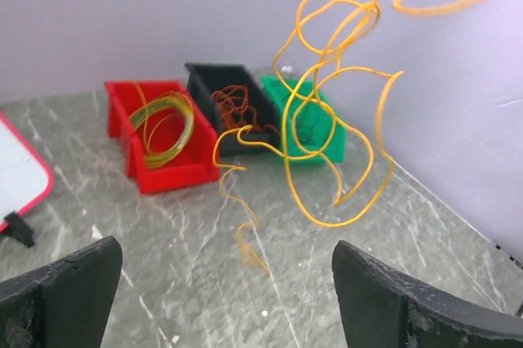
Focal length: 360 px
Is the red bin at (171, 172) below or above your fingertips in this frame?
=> Above
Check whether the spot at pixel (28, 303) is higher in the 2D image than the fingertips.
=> No
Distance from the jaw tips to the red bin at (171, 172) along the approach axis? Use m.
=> ~0.264 m
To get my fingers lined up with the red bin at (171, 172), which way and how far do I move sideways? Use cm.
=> Left by 9.0 cm
